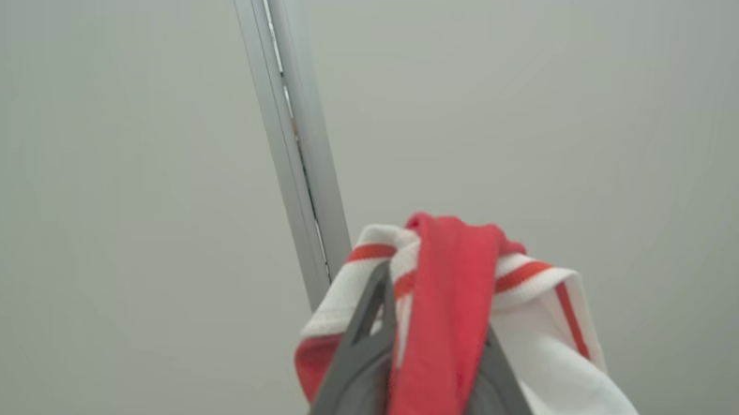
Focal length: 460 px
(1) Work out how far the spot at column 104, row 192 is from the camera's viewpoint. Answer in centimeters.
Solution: 53.1 cm or so.
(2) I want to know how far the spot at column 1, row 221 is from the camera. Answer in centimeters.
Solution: Somewhere near 51.0 cm.
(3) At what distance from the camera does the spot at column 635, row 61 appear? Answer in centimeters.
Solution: It's roughly 64.7 cm from the lens.
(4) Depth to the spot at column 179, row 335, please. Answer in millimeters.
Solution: Looks like 562 mm.
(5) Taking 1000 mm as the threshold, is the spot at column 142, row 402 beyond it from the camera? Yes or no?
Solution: No.
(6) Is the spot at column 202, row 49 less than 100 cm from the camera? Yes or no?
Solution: Yes.
